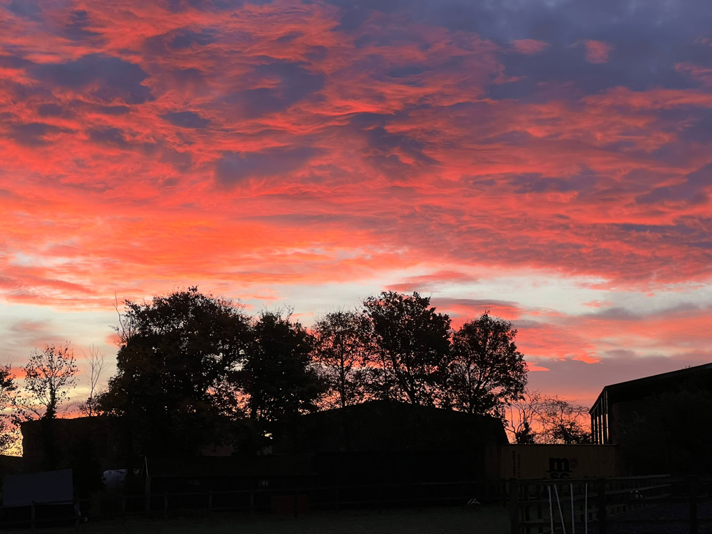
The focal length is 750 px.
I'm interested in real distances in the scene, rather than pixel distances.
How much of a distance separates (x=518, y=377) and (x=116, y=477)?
1100 inches

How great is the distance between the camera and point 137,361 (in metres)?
43.8

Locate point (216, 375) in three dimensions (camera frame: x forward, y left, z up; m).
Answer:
(47.03, 8.69, -6.75)

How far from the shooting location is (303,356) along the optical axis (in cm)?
4800

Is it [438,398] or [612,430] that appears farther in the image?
[612,430]

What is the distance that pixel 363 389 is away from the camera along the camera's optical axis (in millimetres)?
52000

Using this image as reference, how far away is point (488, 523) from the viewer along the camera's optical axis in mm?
27516

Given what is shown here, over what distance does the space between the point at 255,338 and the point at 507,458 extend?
1727 cm

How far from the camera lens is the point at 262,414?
155 ft

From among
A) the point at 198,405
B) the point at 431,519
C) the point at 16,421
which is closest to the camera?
the point at 431,519

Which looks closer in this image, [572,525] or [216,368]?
[572,525]

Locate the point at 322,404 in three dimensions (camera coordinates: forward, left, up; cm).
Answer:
(5384, 237, -983)

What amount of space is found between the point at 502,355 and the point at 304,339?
13.4 meters

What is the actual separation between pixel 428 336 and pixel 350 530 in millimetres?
25330

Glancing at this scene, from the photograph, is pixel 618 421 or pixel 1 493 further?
pixel 618 421

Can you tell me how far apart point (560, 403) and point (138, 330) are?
4490 cm

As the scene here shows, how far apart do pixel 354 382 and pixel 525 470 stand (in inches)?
595

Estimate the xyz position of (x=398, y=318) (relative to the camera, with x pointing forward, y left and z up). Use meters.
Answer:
(51.84, -2.95, -3.55)

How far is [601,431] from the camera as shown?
206 feet

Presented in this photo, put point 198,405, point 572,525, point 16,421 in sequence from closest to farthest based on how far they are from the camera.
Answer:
1. point 572,525
2. point 198,405
3. point 16,421

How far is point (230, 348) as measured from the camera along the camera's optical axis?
157 ft

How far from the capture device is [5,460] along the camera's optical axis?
172ft

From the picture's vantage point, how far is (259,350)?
47.7 meters
